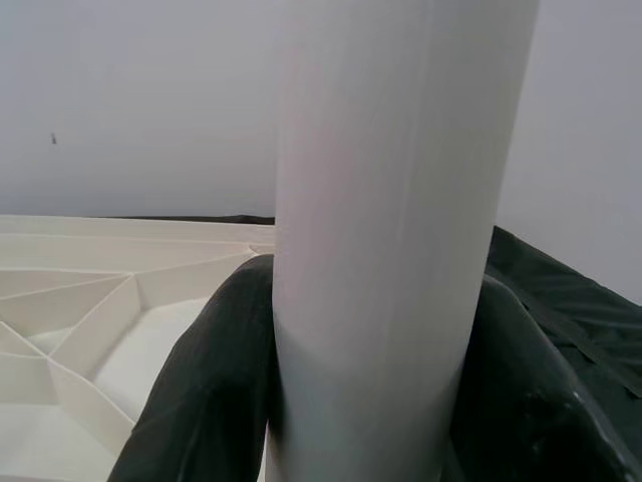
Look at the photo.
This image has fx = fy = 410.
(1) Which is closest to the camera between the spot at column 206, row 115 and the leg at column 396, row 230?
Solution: the leg at column 396, row 230
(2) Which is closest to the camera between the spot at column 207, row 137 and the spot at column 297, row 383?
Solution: the spot at column 297, row 383
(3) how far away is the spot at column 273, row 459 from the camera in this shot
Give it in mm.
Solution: 72 mm
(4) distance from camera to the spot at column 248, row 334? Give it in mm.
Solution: 60 mm
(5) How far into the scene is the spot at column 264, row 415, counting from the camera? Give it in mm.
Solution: 61 mm
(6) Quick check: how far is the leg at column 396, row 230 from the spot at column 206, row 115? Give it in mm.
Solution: 559 mm
